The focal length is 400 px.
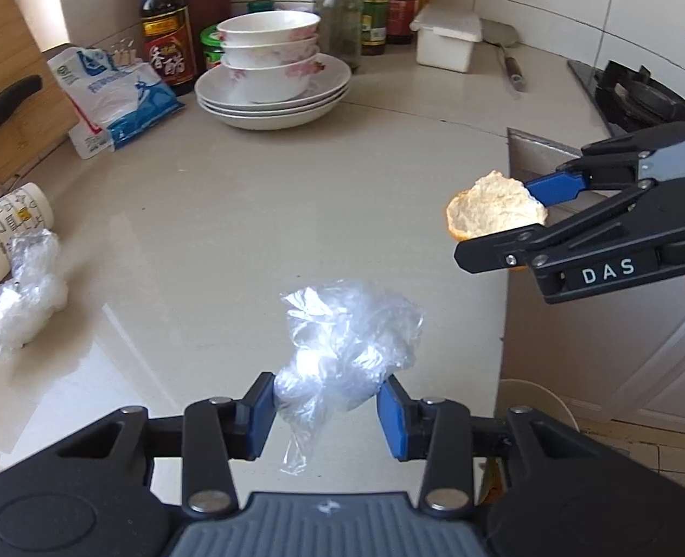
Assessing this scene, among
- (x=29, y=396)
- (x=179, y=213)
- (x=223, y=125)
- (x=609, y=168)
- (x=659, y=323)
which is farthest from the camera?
(x=659, y=323)

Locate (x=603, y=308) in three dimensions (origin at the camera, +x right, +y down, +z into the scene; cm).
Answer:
(50.4, 5.4, 66.0)

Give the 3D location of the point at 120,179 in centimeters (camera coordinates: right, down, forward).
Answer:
(-22.9, -10.4, 36.6)

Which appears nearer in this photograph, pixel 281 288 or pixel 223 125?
pixel 281 288

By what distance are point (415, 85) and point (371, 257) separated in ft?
1.163

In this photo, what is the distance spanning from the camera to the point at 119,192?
34.9 centimetres

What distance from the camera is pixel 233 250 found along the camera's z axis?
0.298 meters

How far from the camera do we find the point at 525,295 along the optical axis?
0.720 meters

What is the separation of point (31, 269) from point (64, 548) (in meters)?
0.269

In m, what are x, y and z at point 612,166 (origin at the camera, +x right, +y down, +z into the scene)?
(0.146, -0.061, 0.177)

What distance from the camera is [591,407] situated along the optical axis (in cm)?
89.9

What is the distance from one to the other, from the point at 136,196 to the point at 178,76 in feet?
0.798

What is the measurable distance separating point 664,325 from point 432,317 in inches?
27.32

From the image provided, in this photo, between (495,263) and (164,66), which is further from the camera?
(164,66)

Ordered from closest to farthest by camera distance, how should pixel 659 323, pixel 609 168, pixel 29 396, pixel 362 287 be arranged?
1. pixel 362 287
2. pixel 609 168
3. pixel 29 396
4. pixel 659 323

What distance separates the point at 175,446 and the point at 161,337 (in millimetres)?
176

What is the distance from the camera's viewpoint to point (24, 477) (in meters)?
0.051

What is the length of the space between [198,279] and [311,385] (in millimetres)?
177

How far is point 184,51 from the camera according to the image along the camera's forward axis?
46.0 centimetres

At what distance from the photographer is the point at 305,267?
289mm

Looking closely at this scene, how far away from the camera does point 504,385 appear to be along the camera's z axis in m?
0.618

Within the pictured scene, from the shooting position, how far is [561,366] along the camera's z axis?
0.828 metres

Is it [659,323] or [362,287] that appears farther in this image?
[659,323]
